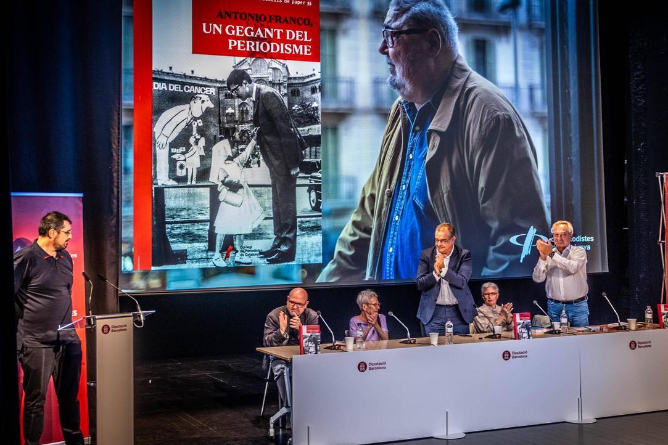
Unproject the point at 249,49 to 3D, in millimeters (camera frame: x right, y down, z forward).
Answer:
(-701, -1434, 6316)

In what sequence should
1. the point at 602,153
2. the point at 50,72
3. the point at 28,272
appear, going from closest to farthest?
the point at 28,272, the point at 50,72, the point at 602,153

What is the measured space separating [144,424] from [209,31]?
3.11 meters

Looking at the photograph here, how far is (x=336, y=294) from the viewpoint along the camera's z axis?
6930mm

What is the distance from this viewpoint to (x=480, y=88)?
7.14 m

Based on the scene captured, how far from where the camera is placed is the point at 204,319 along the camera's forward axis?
6.57 meters

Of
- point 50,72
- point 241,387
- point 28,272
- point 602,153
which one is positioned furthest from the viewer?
point 602,153

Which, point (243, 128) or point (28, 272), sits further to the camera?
point (243, 128)

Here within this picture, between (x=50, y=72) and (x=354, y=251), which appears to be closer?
(x=50, y=72)

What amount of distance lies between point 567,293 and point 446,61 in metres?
2.52

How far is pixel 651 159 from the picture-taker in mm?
7303

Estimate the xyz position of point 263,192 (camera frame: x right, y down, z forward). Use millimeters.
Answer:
(-592, -250, 6350)

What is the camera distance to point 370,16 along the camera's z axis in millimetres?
6764

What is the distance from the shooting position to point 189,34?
241 inches

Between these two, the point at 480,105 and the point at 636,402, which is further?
the point at 480,105

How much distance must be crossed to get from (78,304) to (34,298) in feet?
1.94

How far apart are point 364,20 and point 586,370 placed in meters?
3.52

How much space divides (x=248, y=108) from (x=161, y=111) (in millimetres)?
714

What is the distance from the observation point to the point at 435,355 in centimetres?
475

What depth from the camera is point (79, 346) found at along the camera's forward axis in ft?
14.4

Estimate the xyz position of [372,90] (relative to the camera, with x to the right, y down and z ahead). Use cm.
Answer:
(34, -117, 676)

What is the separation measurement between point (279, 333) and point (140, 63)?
8.17 ft

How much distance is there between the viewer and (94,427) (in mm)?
3900
